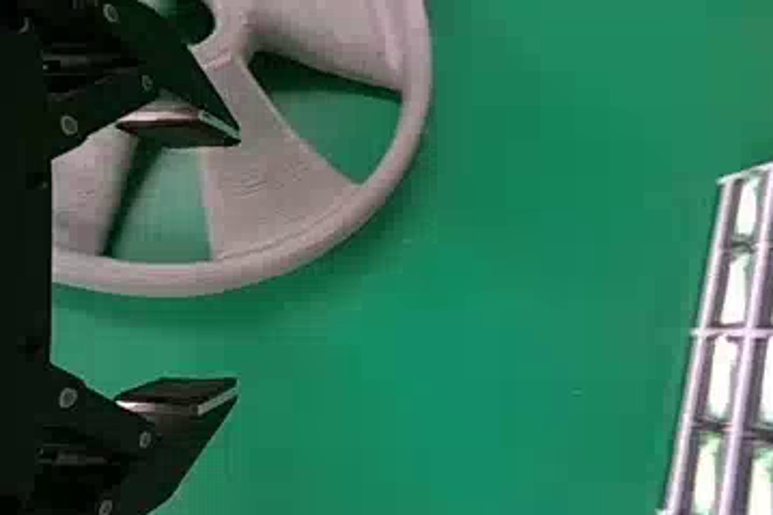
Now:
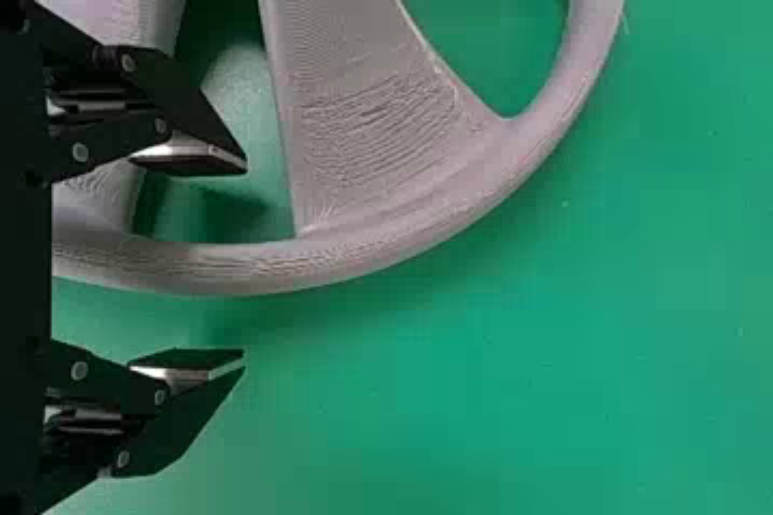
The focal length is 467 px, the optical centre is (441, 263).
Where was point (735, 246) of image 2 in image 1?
[536, 269]
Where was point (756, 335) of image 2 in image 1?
[554, 331]
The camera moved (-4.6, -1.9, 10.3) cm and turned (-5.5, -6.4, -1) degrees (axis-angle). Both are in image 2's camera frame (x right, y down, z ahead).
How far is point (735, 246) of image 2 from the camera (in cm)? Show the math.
Same point in image 1: (536, 269)
Lens distortion: small
Corrected for the turn = (536, 269) rotated by (5.5, 6.4, 1) degrees = (593, 226)
Disparity in x = 593 - 735 = -142 px
Pixels from centre = 593 - 441 = 152 px
Depth = (focal length · move right - pixels from centre · move ahead) / disparity = (467 · (-4.6) - 152 · 10.3) / (-142) = (-2148.2 - 1565.6) / (-142) = -3713.8 / (-142) = 26.2 cm
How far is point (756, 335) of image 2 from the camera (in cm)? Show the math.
Same point in image 1: (554, 331)
Lens distortion: small
Corrected for the turn = (554, 331) rotated by (5.5, 6.4, 1) degrees = (609, 290)
Disparity in x = 609 - 756 = -147 px
Pixels from centre = 609 - 441 = 168 px
Depth = (focal length · move right - pixels from centre · move ahead) / disparity = (467 · (-4.6) - 168 · 10.3) / (-147) = (-2148.2 - 1730.4) / (-147) = -3878.6 / (-147) = 26.4 cm
